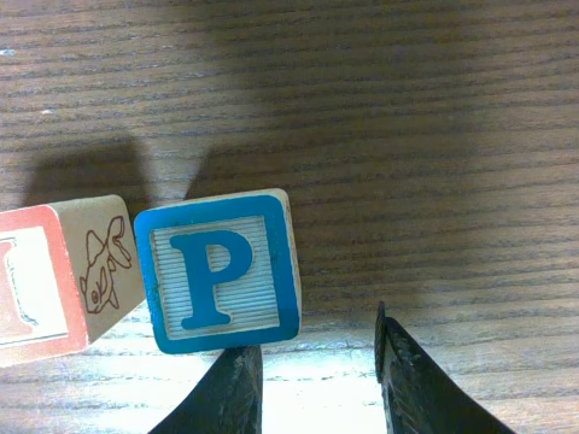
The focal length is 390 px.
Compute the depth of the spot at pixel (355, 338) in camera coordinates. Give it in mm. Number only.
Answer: 109
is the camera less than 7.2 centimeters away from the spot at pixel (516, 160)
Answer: no
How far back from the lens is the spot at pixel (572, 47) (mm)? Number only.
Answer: 99
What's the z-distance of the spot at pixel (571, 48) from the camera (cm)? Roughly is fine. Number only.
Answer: 10
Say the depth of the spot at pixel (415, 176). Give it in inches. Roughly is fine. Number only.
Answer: 4
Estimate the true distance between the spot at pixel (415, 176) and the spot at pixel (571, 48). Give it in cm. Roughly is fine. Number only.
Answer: 5
